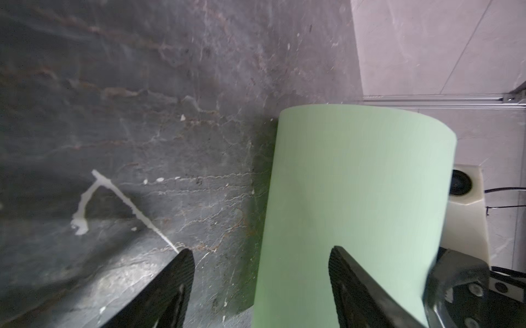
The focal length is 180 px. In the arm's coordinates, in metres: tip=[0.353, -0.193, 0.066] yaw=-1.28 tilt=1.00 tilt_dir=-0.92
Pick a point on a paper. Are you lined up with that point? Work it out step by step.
Paper: pixel (355, 184)
Going straight down, the gripper lands at: (195, 229)
Error right in the image: about 0.042 m
Error up in the image: about 0.033 m
Image right, in the arm's axes = (cos(yaw), sin(yaw)) = (cos(-1.28), sin(-1.28)) = (0.287, -0.958)
Image up, in the arm's axes = (-sin(yaw), cos(yaw)) = (0.958, 0.287)
Move = error right * image right + error up * image up = 0.042 * (0.287, -0.958) + 0.033 * (0.958, 0.287) = (0.044, -0.031) m
New position = tip + move = (0.353, -0.193) + (0.044, -0.031) = (0.397, -0.224) m
Length of the move = sqrt(0.044^2 + (-0.031)^2) = 0.054 m
Lined up (within 0.02 m)? 0.054 >= 0.02, so no
